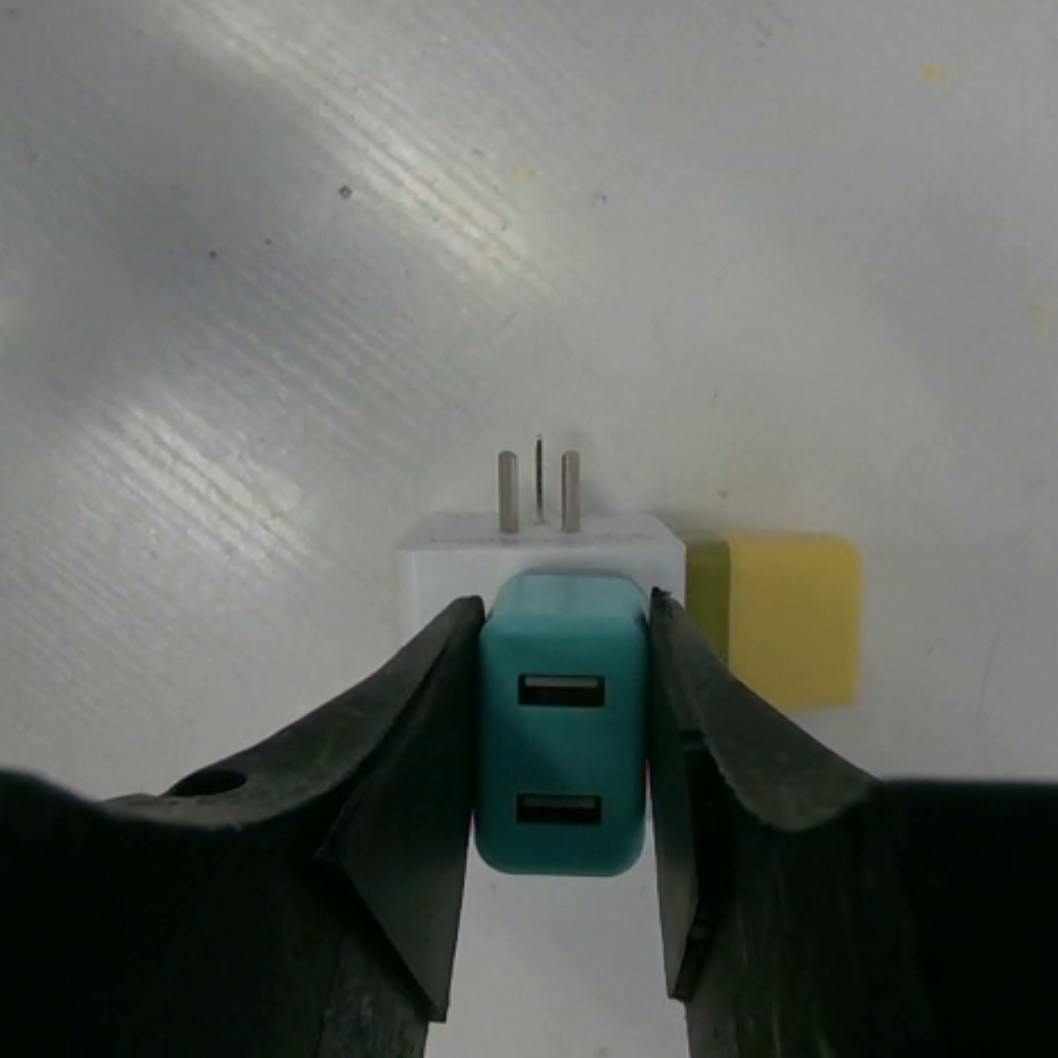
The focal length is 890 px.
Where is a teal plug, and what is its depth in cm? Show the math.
Location: (565, 637)
Endpoints: (559, 872), (566, 573)
Size in the image = √((566 − 559)² + (872 − 573)²) = 299 px
Real size ≈ 4.4 cm
Distance from the camera = focal length × real size / size in the image = 890 × 4.4 / 299 = 13.1 cm
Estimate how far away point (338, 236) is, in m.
0.218
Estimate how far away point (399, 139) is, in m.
0.216
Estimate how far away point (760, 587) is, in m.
0.201
